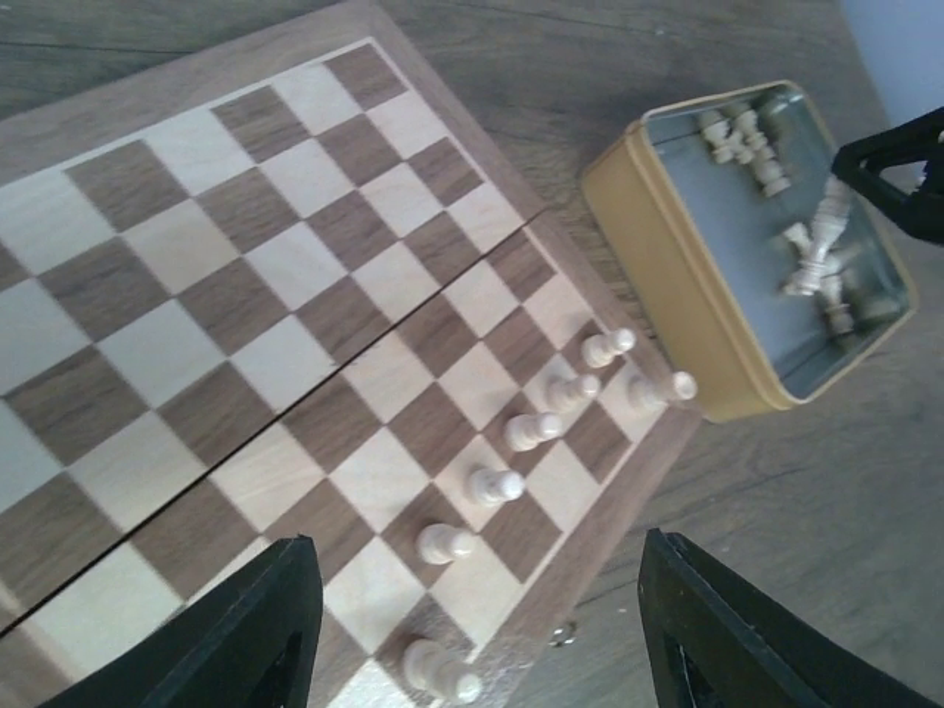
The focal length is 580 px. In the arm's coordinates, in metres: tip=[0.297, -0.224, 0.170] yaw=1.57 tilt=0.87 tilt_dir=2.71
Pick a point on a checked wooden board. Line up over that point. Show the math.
Checked wooden board: pixel (289, 294)
Spot straight below the gripper: (317, 565)
Error right in the image ≈ -0.020 m
Error up in the image ≈ 0.103 m
Image right, in the arm's axes = (cos(yaw), sin(yaw)) = (cos(1.57), sin(1.57)) = (0.001, 1.000)
Image up, in the arm's axes = (-sin(yaw), cos(yaw)) = (-1.000, 0.001)
Move = error right × image right + error up × image up = -0.020 × (0.001, 1.000) + 0.103 × (-1.000, 0.001) = (-0.103, -0.020) m
New position = tip + move = (0.297, -0.224) + (-0.103, -0.020) = (0.194, -0.244) m
Length of the move = √((-0.103)² + (-0.020)²) = 0.105 m
Lined up before the move (within 0.02 m)? 0.105 ≥ 0.02, so no
